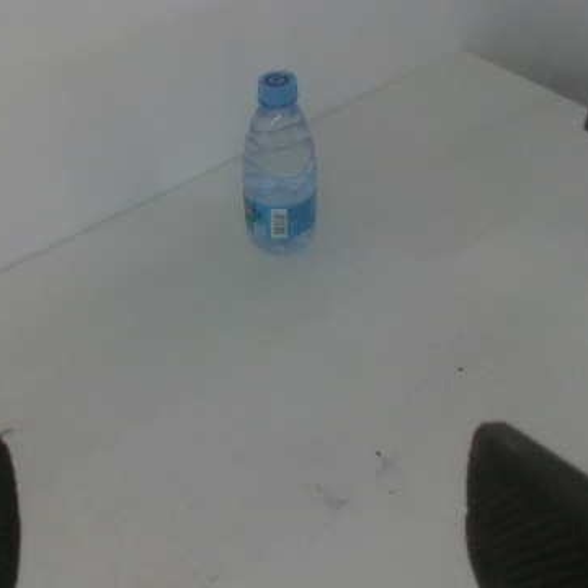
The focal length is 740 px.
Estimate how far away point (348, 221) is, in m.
0.707
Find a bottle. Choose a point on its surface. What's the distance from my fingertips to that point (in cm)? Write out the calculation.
Where the fingertips would meet: pixel (243, 487), depth ≈ 11.9 cm
Bottle: pixel (278, 141), depth ≈ 60.1 cm
Ahead = object depth − fingertip depth = 60.1 − 11.9 = 48.2 cm
Right of the fingertips ≈ 4.4 cm
Down from the fingertips ≈ -15.6 cm
Total distance = √(ahead² + right² + down²) = √(48.2² + 4.4² + (-15.6)²) = 50.9 cm
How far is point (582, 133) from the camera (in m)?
0.757
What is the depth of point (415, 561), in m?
0.475
